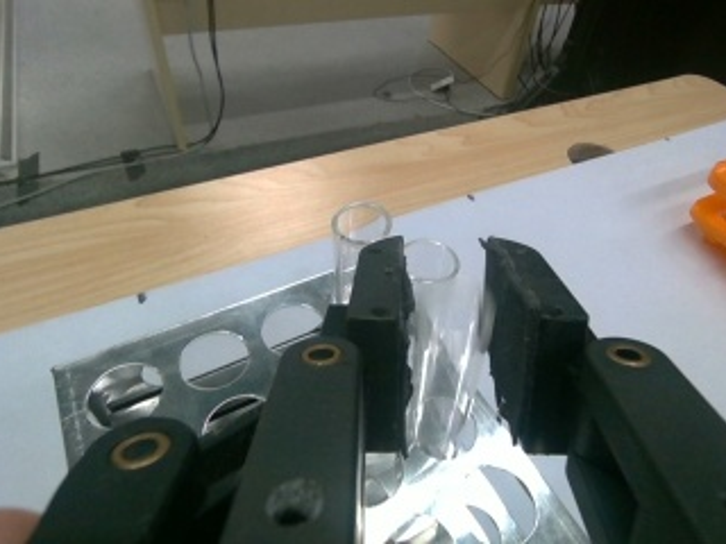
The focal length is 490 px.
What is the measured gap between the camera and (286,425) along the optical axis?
5.9 centimetres

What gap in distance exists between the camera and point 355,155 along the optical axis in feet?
1.237

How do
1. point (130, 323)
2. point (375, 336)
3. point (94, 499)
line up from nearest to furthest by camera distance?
point (94, 499) → point (375, 336) → point (130, 323)

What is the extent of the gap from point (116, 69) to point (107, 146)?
0.510 metres

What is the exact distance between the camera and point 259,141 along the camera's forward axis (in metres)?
1.553

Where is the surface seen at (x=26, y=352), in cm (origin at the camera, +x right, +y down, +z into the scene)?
(-14.7, 3.5, 22.4)

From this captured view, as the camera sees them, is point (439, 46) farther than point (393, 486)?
Yes

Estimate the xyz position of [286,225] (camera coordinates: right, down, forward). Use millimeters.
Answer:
(-48, -30, 319)

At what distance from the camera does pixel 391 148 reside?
0.386 metres

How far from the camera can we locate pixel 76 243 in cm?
29.9

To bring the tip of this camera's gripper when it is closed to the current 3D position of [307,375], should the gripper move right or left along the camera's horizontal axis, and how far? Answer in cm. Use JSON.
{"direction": "left", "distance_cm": 2.5}

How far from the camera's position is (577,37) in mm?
1273

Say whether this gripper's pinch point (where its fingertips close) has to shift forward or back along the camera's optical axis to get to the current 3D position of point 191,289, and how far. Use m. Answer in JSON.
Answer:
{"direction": "forward", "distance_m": 0.142}

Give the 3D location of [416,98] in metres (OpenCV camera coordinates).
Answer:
(0.197, -0.636, 1.795)

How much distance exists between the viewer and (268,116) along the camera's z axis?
166.1 centimetres

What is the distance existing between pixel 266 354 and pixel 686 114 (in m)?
0.498

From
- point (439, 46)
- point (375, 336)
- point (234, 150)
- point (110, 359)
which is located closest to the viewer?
point (375, 336)

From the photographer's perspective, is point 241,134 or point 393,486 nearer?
point 393,486

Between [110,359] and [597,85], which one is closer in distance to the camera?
[110,359]

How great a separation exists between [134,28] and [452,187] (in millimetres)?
2225

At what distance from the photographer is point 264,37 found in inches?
82.36

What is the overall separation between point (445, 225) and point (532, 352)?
0.222 meters

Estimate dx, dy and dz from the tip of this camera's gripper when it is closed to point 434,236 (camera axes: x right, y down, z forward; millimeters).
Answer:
(25, -23, 176)

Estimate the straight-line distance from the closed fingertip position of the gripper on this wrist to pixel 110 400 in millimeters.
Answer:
90

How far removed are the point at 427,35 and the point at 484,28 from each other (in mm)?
469

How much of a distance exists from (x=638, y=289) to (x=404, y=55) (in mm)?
1996

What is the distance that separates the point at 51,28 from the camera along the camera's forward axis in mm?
2046
